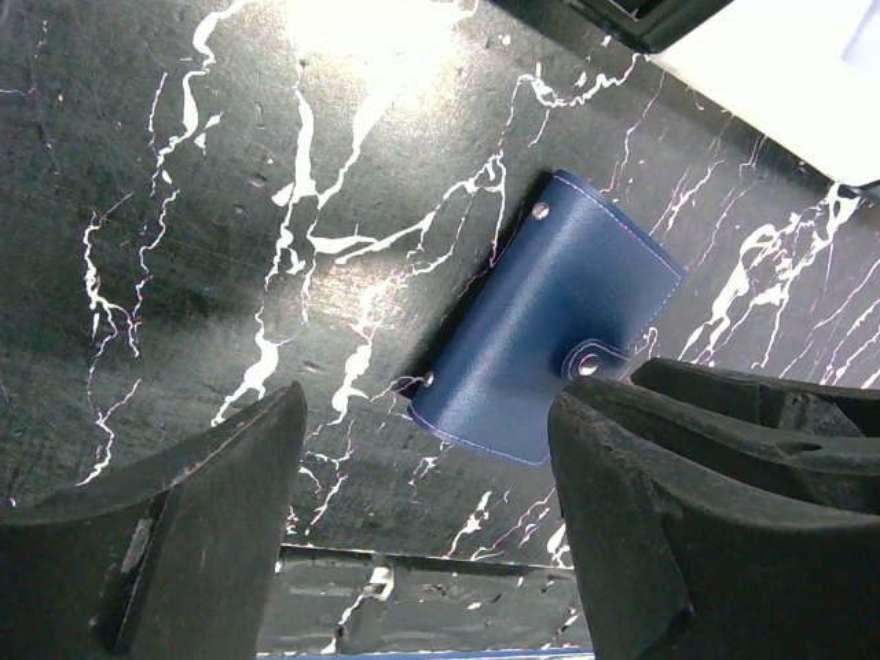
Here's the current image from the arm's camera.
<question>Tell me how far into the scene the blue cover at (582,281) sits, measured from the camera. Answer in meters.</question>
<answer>0.193 meters</answer>
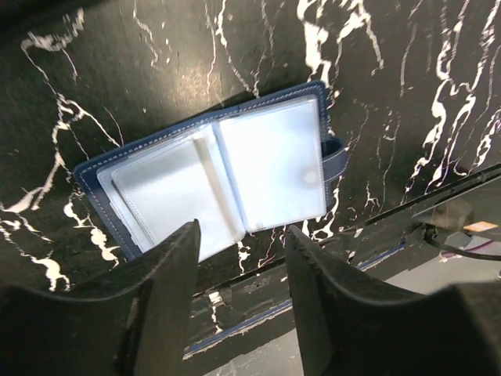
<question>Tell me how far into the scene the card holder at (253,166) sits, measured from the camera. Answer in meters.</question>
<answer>0.203 meters</answer>
